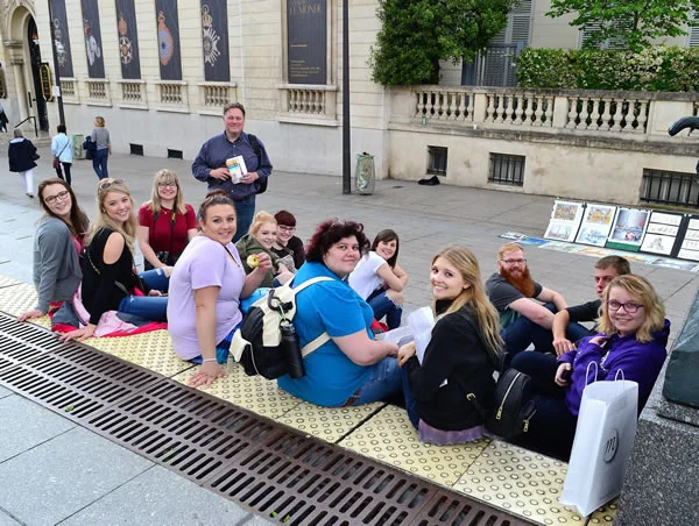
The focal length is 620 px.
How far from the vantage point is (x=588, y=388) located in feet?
9.84

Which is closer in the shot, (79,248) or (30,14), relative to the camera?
(79,248)

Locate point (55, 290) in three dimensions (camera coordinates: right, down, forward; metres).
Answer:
(-2.52, 0.23, 5.34)

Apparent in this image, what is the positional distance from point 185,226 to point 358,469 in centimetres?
381

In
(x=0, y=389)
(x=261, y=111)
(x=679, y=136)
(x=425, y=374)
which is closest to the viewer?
(x=425, y=374)

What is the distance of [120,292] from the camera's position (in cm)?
538

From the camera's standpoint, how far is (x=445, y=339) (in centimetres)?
335

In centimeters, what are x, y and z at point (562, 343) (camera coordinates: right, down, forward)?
(160, 61, 468)

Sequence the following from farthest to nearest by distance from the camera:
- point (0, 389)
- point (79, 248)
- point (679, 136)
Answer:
point (679, 136)
point (79, 248)
point (0, 389)

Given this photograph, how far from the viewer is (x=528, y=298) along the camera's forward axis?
17.6 ft

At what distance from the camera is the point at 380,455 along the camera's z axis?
365 cm

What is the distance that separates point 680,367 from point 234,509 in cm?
228

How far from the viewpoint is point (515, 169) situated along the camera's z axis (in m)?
14.8

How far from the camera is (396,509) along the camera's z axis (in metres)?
3.23

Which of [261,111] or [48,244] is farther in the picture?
[261,111]

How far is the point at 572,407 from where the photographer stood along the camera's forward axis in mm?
3662

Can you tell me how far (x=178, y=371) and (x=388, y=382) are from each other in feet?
5.61

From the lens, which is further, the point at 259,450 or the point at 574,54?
the point at 574,54

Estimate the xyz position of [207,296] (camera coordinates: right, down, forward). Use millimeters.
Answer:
(-1017, 239, 4477)

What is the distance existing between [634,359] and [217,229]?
2926mm

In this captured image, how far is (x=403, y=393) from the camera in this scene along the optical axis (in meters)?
4.32

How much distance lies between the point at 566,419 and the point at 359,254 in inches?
62.2

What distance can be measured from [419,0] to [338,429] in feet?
43.3
